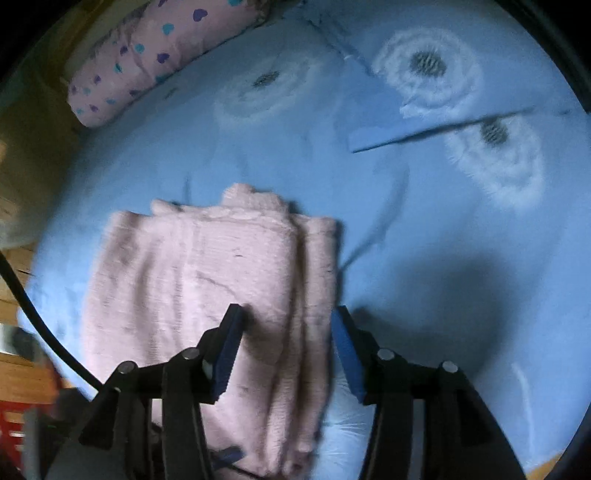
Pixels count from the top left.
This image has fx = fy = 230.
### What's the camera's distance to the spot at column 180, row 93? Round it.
0.39 meters

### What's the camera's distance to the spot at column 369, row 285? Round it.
0.14 meters

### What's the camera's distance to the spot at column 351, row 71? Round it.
0.20 meters

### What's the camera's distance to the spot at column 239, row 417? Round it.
0.11 meters

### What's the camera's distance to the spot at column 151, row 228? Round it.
0.20 meters

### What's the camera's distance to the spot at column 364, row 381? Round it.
0.07 meters

